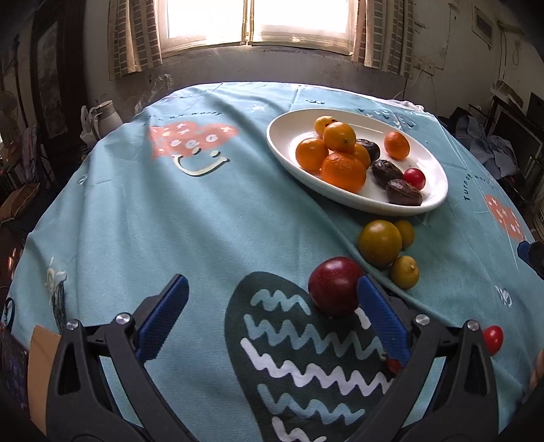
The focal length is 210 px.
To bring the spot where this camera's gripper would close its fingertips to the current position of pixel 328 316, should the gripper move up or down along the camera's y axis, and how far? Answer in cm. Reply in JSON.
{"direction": "down", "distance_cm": 3.6}

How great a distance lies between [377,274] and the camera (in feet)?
0.478

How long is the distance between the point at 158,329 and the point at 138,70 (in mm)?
1180

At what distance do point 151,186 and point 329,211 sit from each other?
0.195 m

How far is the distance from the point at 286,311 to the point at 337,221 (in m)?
0.096

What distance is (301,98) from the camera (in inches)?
18.92

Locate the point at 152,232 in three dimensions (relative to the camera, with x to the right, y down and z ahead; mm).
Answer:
(-110, 15, 170)

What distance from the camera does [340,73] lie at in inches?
35.08

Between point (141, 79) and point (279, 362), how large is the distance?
1.392 meters

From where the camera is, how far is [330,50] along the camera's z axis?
791mm

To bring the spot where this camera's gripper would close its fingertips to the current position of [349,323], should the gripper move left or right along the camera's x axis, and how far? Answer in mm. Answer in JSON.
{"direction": "right", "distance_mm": 55}

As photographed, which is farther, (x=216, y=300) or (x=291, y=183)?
(x=291, y=183)

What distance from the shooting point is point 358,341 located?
0.383 feet

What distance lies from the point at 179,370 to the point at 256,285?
8.4 centimetres

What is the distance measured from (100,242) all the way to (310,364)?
196 mm

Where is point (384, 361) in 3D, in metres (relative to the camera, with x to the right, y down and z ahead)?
(0.078, 0.101, 0.103)

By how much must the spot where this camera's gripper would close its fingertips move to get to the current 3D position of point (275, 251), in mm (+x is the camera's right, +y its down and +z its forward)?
(3, -6, 38)

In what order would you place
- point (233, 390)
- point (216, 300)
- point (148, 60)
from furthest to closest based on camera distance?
point (148, 60)
point (216, 300)
point (233, 390)

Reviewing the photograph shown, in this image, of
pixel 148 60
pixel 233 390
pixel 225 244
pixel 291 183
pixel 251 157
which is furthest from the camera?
pixel 148 60

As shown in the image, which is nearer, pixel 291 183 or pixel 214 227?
pixel 214 227

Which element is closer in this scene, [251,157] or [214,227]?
[214,227]

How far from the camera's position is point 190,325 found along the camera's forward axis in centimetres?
12.0

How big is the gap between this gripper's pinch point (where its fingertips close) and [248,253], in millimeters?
39

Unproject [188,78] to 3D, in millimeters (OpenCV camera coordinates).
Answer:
(-458, -756, 898)

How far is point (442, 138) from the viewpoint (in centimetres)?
35.9

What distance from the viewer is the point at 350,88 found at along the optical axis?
95.1cm

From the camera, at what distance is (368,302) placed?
3.73 inches
